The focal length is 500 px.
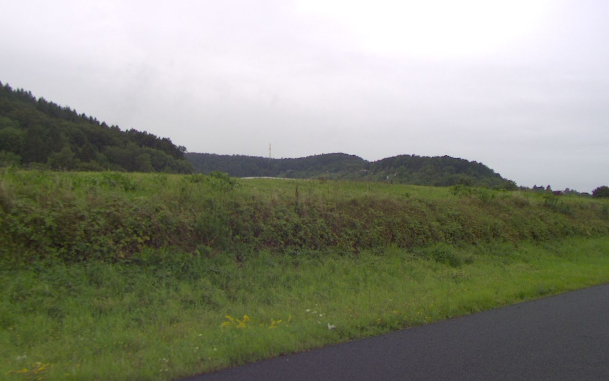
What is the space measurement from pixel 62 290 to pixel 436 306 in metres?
6.25

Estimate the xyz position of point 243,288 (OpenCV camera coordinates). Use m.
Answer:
(-1.18, 1.82, 9.41)

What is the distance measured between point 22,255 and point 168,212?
3.08 m

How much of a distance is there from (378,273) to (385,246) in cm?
261

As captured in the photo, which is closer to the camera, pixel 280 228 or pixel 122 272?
pixel 122 272

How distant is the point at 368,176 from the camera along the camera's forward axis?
88.5ft

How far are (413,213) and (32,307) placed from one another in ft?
43.9

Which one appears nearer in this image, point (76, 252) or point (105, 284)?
point (105, 284)

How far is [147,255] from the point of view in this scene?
9.35m

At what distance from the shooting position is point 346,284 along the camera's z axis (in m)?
11.1

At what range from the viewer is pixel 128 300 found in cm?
762

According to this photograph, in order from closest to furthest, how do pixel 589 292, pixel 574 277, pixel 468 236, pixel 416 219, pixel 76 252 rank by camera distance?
pixel 76 252 → pixel 589 292 → pixel 574 277 → pixel 416 219 → pixel 468 236

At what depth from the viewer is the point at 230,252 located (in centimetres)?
1099

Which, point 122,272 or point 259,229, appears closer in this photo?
point 122,272

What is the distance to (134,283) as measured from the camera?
333 inches

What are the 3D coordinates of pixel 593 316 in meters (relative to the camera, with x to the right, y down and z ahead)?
(4.67, 2.00, 8.55)

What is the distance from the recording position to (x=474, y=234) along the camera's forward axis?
19.3 m

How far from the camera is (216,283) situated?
375 inches

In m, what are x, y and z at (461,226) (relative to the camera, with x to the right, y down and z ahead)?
(5.74, 1.30, 19.16)

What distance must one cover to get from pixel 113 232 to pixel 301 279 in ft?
13.2

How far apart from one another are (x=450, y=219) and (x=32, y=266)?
14837mm

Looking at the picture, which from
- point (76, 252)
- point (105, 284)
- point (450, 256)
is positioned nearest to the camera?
point (105, 284)

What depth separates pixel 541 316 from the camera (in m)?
8.51
